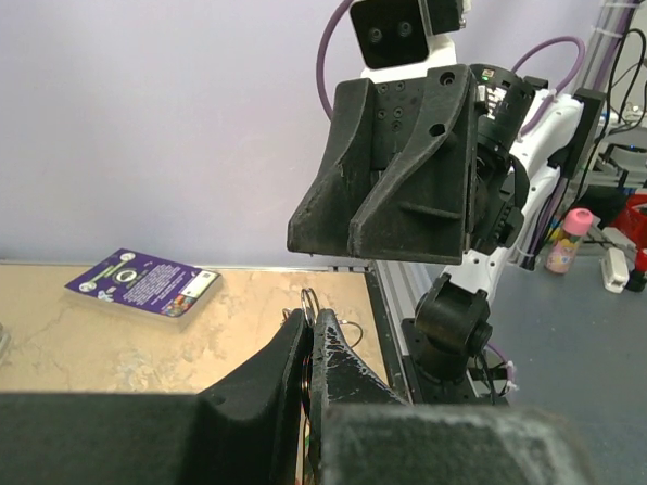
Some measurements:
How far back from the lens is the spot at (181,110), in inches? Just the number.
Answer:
25.9
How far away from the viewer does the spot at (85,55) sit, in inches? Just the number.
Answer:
24.1
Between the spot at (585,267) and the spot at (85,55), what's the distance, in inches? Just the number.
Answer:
37.3
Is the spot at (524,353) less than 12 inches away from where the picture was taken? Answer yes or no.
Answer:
No
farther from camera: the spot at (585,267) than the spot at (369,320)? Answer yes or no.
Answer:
Yes
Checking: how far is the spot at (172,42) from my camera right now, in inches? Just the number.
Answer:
23.9
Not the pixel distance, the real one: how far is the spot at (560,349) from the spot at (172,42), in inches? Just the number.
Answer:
28.8
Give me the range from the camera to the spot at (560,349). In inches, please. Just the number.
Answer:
24.7
